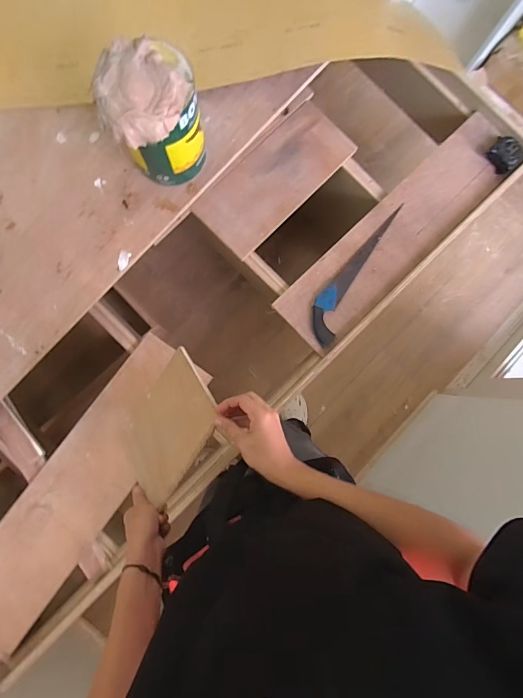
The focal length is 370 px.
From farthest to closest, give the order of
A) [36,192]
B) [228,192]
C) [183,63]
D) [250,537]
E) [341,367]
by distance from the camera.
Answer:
[341,367] > [228,192] > [36,192] > [183,63] > [250,537]

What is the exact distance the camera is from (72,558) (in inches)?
35.82

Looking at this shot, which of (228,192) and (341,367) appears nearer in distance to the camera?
(228,192)

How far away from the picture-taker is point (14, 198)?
0.832 meters

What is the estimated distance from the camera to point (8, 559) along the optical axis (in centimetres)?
87.6

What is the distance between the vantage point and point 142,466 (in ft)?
2.155

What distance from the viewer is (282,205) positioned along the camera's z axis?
1.041 metres

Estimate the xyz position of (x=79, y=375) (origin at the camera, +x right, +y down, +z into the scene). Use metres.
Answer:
(-0.650, 0.093, 1.324)

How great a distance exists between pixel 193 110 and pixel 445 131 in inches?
35.36

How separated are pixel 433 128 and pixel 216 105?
760 millimetres

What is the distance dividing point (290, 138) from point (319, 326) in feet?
1.779

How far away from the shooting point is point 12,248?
0.823m

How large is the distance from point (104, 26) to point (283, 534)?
1431mm

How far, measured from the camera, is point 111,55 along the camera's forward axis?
636mm

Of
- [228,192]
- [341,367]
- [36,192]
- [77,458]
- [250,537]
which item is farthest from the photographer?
[341,367]

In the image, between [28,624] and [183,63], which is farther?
[28,624]

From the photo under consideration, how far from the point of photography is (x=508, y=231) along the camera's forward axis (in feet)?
5.033

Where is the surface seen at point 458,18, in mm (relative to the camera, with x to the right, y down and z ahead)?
(716, -1198, 1345)

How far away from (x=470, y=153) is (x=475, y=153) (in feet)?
0.049

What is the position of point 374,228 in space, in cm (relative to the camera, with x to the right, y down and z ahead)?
(31.6, -33.8, 103.8)

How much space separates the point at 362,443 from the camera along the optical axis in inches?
54.52

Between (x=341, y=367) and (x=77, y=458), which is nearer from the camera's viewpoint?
(x=77, y=458)

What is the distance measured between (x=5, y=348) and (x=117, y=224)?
36.3cm
